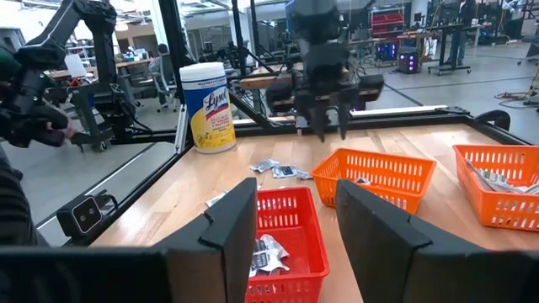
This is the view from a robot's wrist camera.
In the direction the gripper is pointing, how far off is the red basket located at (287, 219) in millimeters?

228 mm more.

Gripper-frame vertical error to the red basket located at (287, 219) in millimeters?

Offset is 166 mm down.

